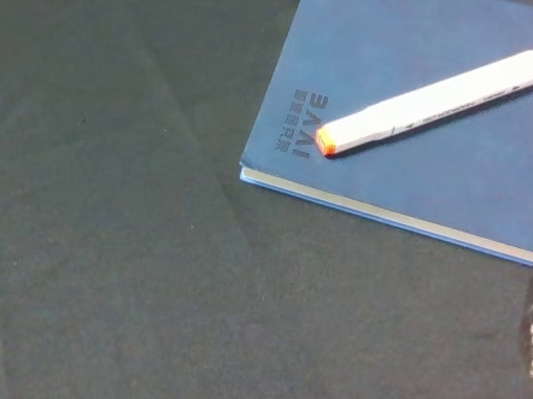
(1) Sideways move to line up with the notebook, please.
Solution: right by 143 millimeters
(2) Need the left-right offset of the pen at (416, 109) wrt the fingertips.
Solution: right by 115 millimeters
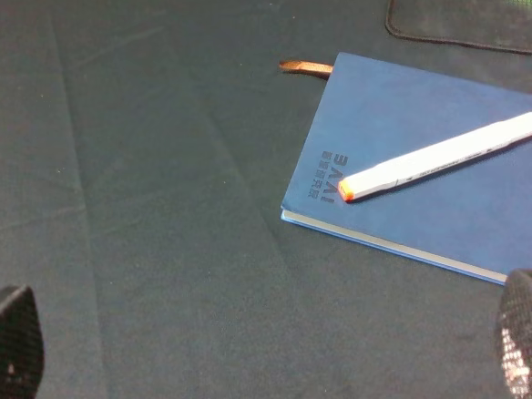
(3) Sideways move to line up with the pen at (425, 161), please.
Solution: right by 123 millimeters
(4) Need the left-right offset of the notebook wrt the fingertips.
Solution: right by 142 millimeters
